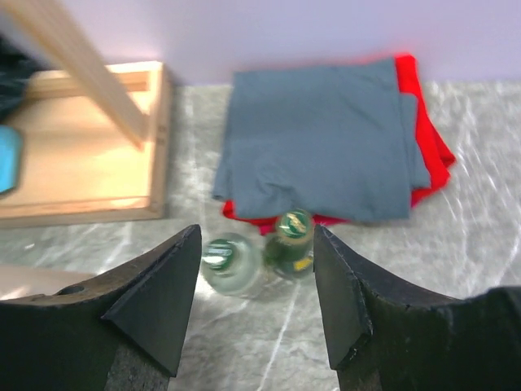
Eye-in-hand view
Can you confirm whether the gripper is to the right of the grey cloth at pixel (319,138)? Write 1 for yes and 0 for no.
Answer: 0
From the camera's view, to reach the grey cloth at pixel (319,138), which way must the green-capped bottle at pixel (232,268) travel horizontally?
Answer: right
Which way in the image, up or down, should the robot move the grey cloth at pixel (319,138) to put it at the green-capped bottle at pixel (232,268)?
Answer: down
